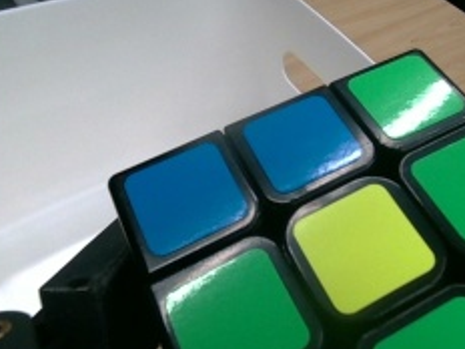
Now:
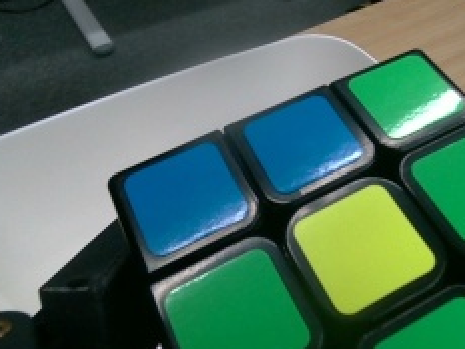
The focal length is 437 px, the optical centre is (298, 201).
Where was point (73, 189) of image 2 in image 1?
out of view
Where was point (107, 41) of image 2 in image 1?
hidden
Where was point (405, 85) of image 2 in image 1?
moved
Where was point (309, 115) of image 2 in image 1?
on the gripper
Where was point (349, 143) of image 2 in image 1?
moved
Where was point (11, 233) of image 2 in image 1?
out of view
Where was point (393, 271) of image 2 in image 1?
moved
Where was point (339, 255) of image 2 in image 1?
moved
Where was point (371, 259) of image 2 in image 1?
moved
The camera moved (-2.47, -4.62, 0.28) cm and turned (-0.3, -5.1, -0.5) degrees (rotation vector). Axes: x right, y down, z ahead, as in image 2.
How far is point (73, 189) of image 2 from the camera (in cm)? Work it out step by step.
Match in image 1: out of view, so can't triangulate
Depth: about 26.0 cm
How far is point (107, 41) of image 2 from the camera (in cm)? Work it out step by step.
Match in image 1: hidden, so can't triangulate
Depth: about 148.8 cm
